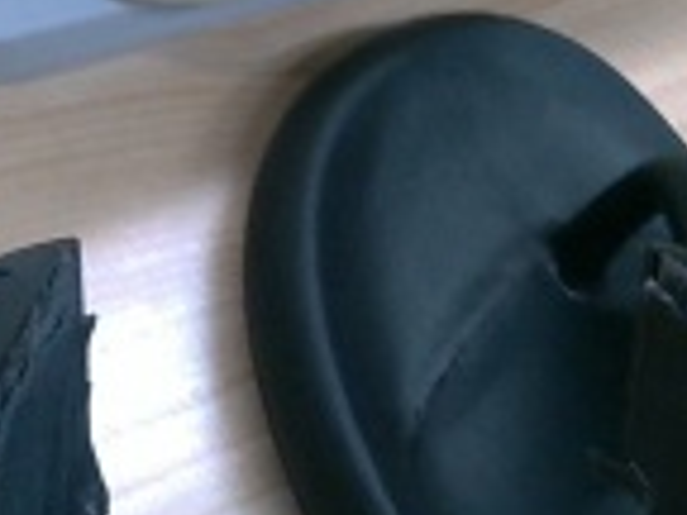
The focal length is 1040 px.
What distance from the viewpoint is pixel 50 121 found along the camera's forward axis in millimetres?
187

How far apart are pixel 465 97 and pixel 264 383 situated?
2.76 inches

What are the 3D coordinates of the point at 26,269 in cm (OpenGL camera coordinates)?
(-3.0, -0.1, -9.6)

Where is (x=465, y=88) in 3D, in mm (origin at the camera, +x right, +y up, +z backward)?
(23, 32, -203)

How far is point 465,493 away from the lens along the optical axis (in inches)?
6.52

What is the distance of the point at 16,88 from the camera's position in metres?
0.19

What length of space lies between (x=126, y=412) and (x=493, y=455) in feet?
0.20

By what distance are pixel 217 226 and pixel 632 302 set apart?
79 mm

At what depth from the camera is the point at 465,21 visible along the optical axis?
0.21 meters

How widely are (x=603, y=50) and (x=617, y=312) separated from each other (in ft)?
0.27

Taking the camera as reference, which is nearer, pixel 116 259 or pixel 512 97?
pixel 116 259

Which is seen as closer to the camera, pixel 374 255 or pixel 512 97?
pixel 374 255

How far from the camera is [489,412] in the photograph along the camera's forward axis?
0.577ft

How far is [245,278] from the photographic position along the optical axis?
17.8cm

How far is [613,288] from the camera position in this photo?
19.7cm

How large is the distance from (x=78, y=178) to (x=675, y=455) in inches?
4.73

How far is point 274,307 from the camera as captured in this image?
17.1cm

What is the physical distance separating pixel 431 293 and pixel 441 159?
27 mm

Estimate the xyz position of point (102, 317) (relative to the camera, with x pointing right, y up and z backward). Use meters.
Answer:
(-0.041, -0.010, -0.174)

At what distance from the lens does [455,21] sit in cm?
21.0
